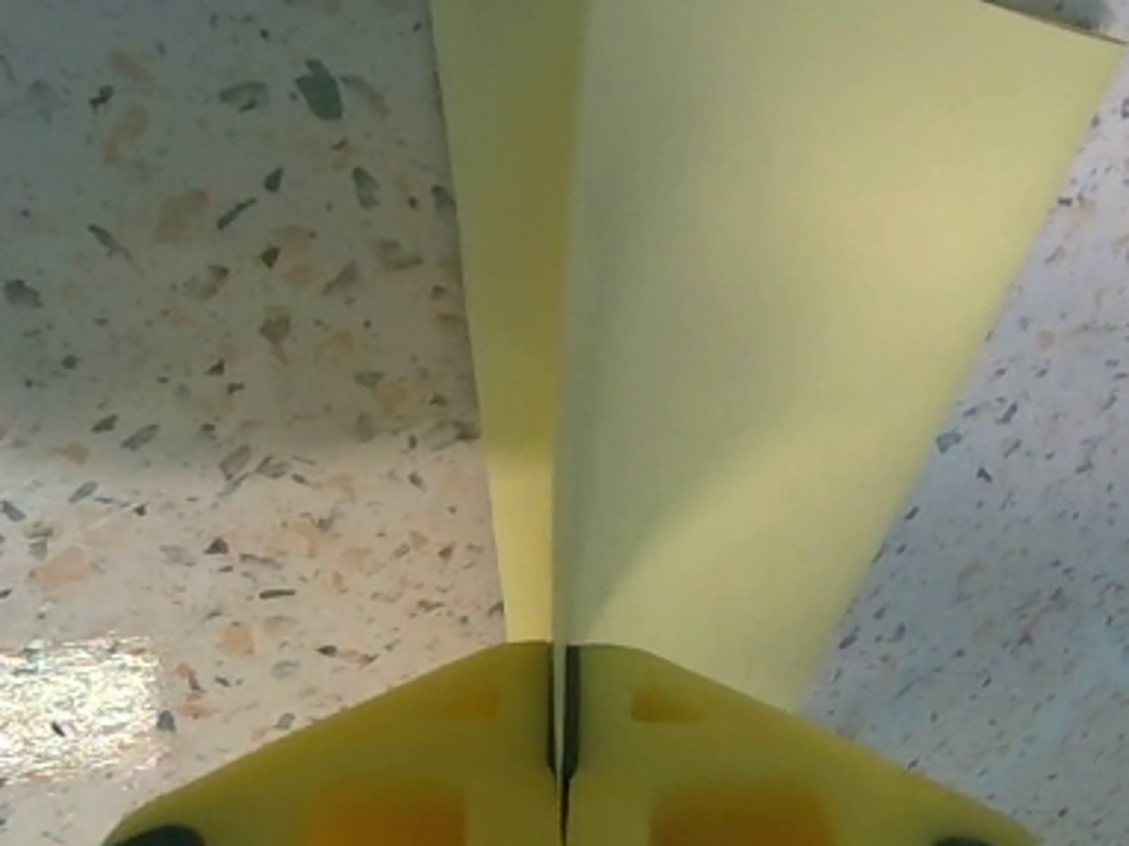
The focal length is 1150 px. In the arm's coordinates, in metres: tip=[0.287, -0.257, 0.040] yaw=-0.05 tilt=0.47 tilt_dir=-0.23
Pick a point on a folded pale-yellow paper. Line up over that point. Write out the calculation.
Folded pale-yellow paper: at (788, 284)
Where the gripper would land: (437, 482)
Error right in the image ≈ 0.038 m
Error up in the image ≈ 0.015 m
Image right, in the arm's axes = (cos(yaw), sin(yaw)) = (cos(-0.05), sin(-0.05)) = (0.999, -0.050)
Image up, in the arm's axes = (-sin(yaw), cos(yaw)) = (0.050, 0.999)
Move = error right · image right + error up · image up = 0.038 · (0.999, -0.050) + 0.015 · (0.050, 0.999) = (0.039, 0.013) m
Goal = tip + move = (0.287, -0.257) + (0.039, 0.013) = (0.326, -0.244) m
Distance to move = √(0.039² + 0.013²) = 0.041 m
Already lined up (within 0.02 m)? 0.041 ≥ 0.02, so no
